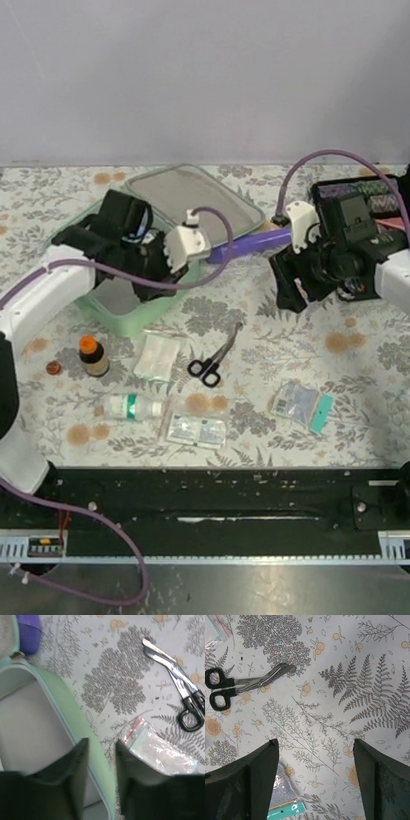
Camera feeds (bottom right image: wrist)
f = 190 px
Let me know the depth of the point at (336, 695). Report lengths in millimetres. 258
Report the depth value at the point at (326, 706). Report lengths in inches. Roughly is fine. 10
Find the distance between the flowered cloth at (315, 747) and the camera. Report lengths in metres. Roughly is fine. 0.28
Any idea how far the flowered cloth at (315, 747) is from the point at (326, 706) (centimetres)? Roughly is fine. 6
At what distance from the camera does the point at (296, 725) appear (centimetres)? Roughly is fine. 28
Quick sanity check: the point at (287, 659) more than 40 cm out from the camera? no
